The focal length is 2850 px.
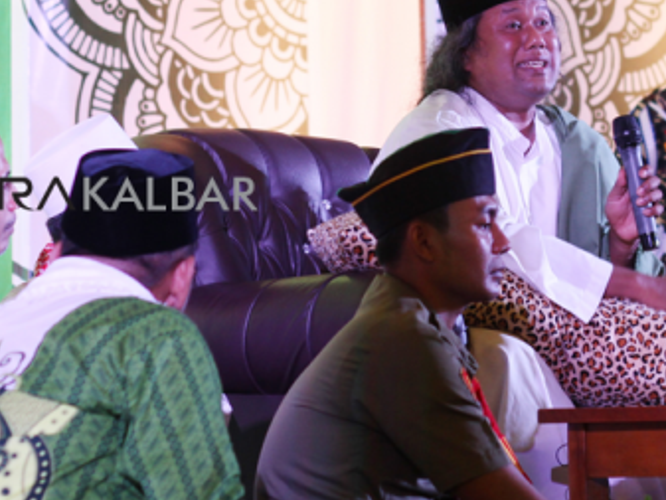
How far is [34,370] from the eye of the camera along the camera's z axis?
310cm

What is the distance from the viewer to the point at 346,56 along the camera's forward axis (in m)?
10.3

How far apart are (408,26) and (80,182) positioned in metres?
7.06

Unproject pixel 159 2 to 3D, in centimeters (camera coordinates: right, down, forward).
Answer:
(-59, -84, 975)

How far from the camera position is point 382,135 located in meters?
10.3

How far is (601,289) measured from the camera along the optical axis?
598cm

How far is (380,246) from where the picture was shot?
475cm

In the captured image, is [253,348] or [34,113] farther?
[34,113]

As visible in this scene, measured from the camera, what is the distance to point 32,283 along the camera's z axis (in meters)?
3.43

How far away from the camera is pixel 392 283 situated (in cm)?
462

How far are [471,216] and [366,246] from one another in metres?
1.42

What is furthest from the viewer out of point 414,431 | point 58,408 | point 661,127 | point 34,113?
point 661,127

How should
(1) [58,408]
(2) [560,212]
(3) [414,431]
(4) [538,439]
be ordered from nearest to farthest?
1. (1) [58,408]
2. (3) [414,431]
3. (4) [538,439]
4. (2) [560,212]

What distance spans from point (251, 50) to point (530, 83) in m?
3.43

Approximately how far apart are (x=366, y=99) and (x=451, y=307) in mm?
5690

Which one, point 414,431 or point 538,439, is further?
point 538,439

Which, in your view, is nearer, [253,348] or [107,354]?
[107,354]

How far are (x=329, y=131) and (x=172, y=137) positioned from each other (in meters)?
3.09

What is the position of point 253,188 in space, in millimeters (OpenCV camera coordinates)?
(-198, -154, 7154)

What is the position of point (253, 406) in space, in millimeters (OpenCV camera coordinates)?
(-171, 337, 6180)

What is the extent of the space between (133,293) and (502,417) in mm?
2240

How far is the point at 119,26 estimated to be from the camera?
9582 millimetres

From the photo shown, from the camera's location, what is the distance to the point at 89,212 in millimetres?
3435
